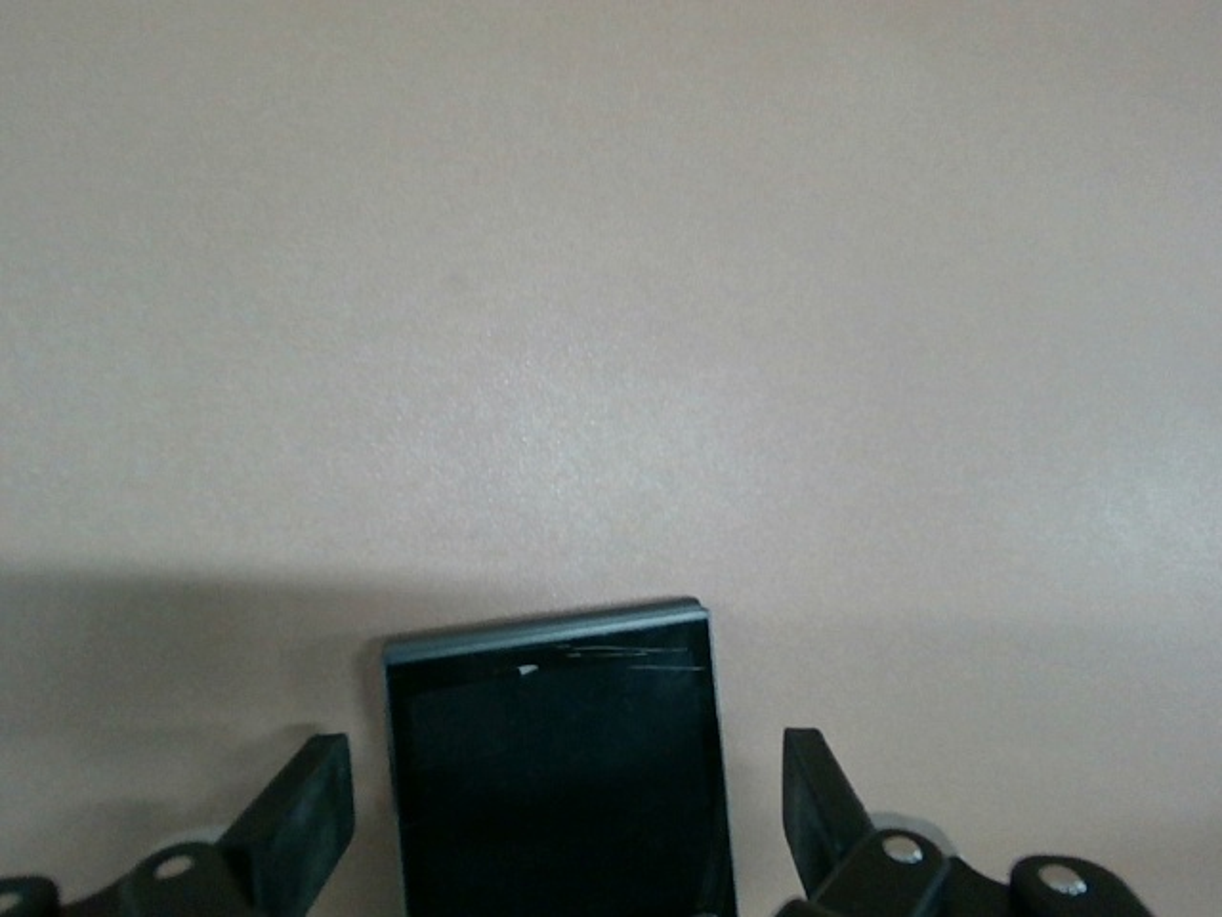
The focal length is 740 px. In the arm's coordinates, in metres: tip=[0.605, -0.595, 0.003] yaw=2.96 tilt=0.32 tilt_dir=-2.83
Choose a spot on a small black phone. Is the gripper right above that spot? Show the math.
Small black phone: at (558, 767)
Where the gripper would land: (570, 746)
Error right in the image ≈ -0.003 m
Error up in the image ≈ -0.005 m
Image right, in the arm's axes = (cos(yaw), sin(yaw)) = (cos(2.96), sin(2.96)) = (-0.984, 0.181)
Image up, in the arm's axes = (-sin(yaw), cos(yaw)) = (-0.181, -0.984)
Move = error right · image right + error up · image up = -0.003 · (-0.984, 0.181) + (-0.005) · (-0.181, -0.984) = (0.004, 0.004) m
New position = tip + move = (0.605, -0.595) + (0.004, 0.004) = (0.609, -0.591) m
Length of the move = √(0.004² + 0.004²) = 0.006 m
Lined up (within 0.02 m)? 0.006 < 0.02, so yes
